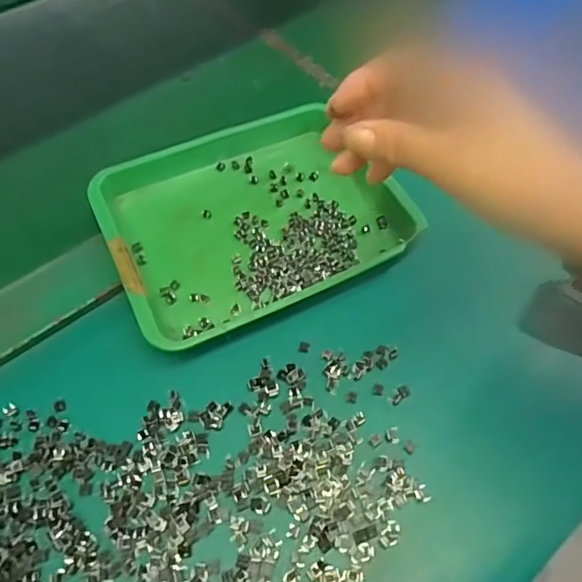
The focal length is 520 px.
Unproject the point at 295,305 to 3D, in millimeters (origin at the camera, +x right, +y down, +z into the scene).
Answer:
(3, 10, 356)

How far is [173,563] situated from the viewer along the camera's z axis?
273mm

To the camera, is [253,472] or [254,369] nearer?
[253,472]

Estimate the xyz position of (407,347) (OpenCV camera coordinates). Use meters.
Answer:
(0.078, 0.038, 0.344)

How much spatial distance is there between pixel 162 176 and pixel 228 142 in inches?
2.52

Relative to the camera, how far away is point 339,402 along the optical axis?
0.323 m

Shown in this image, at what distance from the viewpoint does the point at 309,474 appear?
0.296m

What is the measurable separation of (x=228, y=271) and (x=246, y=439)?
4.88 inches

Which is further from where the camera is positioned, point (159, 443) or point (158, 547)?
point (159, 443)

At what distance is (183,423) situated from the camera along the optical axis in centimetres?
31.7

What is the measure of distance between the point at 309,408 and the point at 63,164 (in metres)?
0.337

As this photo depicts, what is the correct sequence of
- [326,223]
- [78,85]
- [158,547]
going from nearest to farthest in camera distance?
1. [158,547]
2. [326,223]
3. [78,85]

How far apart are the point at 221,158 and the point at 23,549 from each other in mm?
307

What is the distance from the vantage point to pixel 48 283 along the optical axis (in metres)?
0.387

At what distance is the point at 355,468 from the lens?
0.298 m

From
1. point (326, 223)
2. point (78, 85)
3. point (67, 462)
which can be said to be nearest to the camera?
point (67, 462)

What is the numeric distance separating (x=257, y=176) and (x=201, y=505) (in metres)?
0.252

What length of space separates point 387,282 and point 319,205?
0.289 feet

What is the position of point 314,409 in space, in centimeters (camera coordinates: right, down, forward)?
(1.4, 7.4, 32.0)

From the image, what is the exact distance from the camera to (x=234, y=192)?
0.413 metres

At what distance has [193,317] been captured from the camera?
358 millimetres

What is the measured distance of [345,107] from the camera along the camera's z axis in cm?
26.3

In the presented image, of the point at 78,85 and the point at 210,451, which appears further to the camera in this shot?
the point at 78,85
